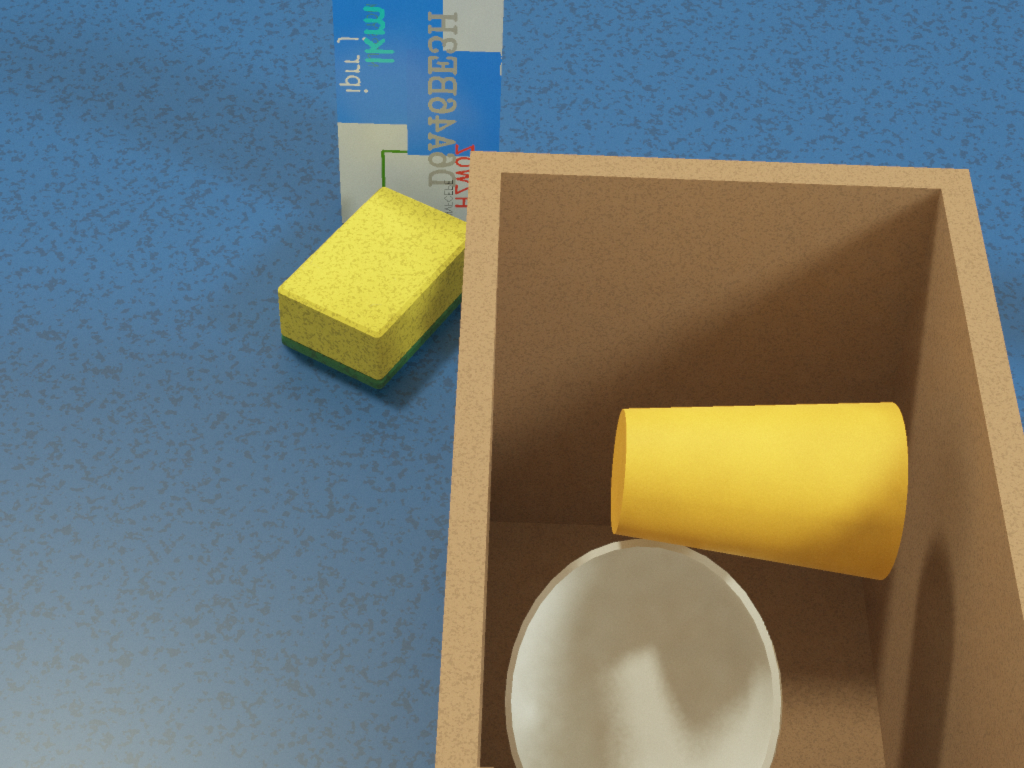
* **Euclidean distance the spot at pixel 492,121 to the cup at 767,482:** 37.4 cm
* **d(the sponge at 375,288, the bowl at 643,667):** 29.6 cm
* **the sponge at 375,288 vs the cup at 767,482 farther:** The sponge
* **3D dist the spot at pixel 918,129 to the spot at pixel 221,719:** 55.4 cm
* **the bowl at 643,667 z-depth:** 78.1 cm
